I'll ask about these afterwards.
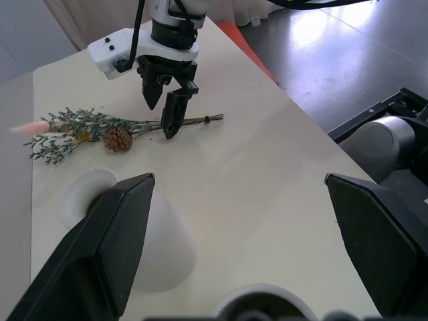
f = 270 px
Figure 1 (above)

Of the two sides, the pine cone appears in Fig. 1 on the left.
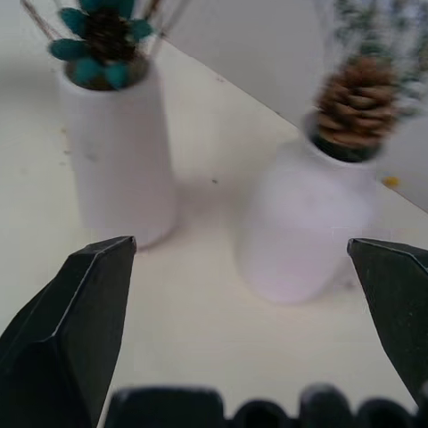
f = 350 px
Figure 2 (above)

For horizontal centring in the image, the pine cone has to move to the left.
